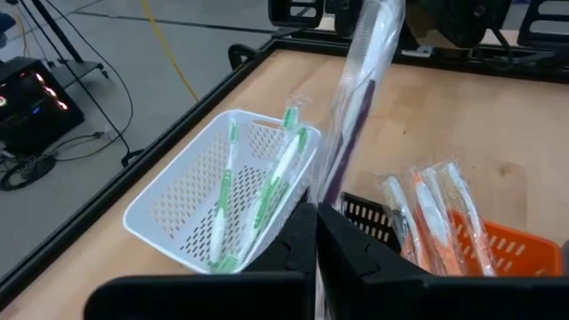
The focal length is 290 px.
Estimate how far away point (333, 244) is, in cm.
7.8
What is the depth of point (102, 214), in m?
0.396
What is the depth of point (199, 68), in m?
2.478
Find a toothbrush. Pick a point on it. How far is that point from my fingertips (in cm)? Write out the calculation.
Where the fingertips would meet: pixel (313, 213), depth ~ 11.0 cm
Toothbrush: pixel (218, 228), depth ~ 32.3 cm
Forward = object depth - fingertip depth = 32.3 - 11.0 = 21.3 cm
Right of the fingertips ~ -8.7 cm
Down from the fingertips ~ 5.4 cm
Total distance = sqrt(forward**2 + right**2 + down**2) = sqrt(21.3**2 + (-8.7)**2 + 5.4**2) = 23.6 cm
